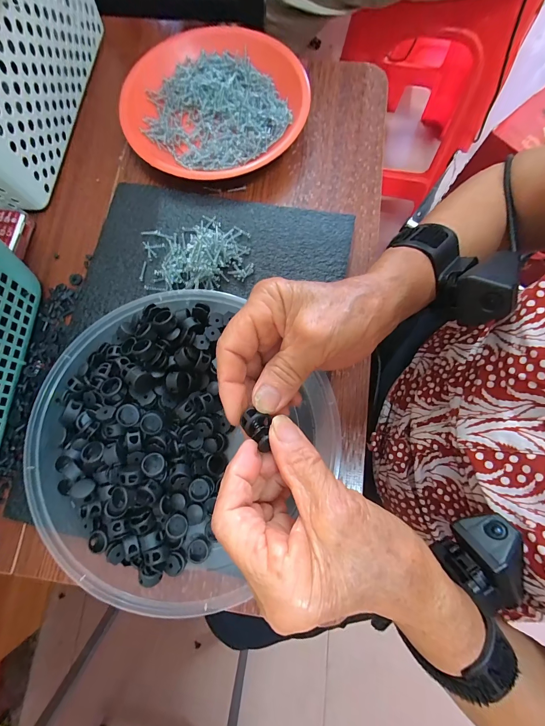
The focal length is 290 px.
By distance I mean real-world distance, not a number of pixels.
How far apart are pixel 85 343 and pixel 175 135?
0.253 m

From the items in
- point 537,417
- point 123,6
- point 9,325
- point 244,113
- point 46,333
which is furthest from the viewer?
point 123,6

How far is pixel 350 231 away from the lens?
0.300 meters

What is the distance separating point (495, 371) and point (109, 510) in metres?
0.311

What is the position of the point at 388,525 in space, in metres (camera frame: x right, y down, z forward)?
(0.053, 0.077, 0.134)

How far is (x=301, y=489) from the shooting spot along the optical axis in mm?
141

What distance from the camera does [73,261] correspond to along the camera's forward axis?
30.8 cm

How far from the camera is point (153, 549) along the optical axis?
0.672 ft

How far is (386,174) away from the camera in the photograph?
0.774 metres

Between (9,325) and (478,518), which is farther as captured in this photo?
(9,325)

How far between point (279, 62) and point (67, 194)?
0.268 metres

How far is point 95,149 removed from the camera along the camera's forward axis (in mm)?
344

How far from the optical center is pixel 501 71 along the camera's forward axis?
600mm

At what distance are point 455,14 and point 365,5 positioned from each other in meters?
0.142

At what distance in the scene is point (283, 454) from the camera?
0.154 m

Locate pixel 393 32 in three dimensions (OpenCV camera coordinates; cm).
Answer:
(21.0, -57.2, 56.0)

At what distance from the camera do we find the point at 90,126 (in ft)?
1.159

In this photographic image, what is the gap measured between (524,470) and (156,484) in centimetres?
25.5

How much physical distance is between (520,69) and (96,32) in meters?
1.479

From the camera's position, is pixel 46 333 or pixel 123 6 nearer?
pixel 46 333

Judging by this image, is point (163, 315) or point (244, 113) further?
point (244, 113)

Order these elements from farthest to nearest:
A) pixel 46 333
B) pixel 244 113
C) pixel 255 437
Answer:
pixel 244 113 → pixel 46 333 → pixel 255 437

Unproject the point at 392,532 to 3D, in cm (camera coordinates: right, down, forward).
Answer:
(5.5, 7.9, 13.3)
